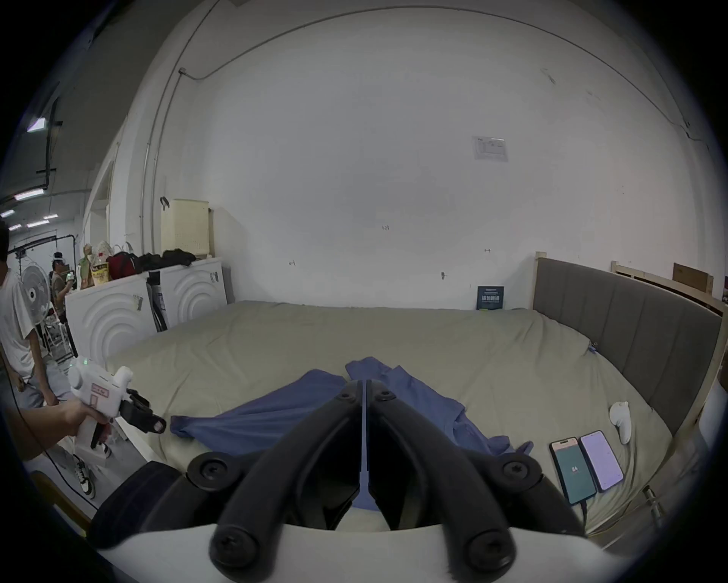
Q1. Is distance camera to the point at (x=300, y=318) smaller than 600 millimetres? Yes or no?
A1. No

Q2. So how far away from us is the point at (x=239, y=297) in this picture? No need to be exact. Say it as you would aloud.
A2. One thousand six hundred twenty-two millimetres

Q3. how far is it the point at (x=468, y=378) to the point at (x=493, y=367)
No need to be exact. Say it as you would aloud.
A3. One hundred six millimetres

